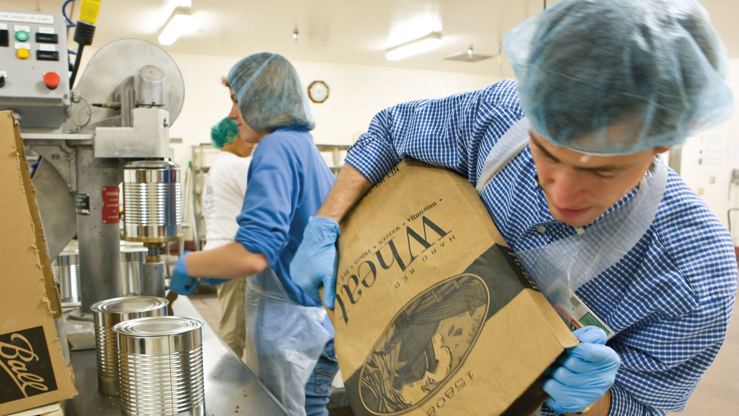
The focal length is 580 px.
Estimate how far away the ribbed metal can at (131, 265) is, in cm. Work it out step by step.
Edge pixels: (133, 242), (132, 295)
Physical span ≈ 17.0 cm
Span in the image = √((133 - 132)² + (295 - 242)²) = 53 px
Distance from the camera = focal length × physical span / span in the image = 580 × 17.0 / 53 = 186.0 cm
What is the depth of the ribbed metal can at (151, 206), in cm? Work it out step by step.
Edge pixels: (151, 160), (151, 242)
Physical span ≈ 18.5 cm
Span in the image = 242 - 160 = 82 px
Distance from the camera = focal length × physical span / span in the image = 580 × 18.5 / 82 = 130.9 cm
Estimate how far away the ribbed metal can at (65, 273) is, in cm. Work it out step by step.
Edge pixels: (71, 239), (73, 306)
Physical span ≈ 25.2 cm
Span in the image = √((73 - 71)² + (306 - 239)²) = 67 px
Distance from the camera = focal length × physical span / span in the image = 580 × 25.2 / 67 = 218.1 cm
